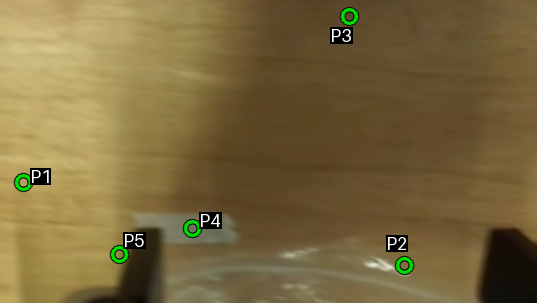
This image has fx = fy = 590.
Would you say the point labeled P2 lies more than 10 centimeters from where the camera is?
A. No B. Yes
B.
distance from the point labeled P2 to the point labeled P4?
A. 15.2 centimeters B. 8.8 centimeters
B.
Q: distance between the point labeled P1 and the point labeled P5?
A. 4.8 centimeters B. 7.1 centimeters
A.
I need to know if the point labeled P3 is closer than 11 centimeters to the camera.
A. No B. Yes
A.
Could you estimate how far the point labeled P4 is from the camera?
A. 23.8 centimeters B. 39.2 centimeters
A.
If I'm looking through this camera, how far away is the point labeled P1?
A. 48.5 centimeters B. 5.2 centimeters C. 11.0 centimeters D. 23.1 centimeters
D.
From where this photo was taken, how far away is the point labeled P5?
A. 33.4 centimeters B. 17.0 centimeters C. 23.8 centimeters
C.
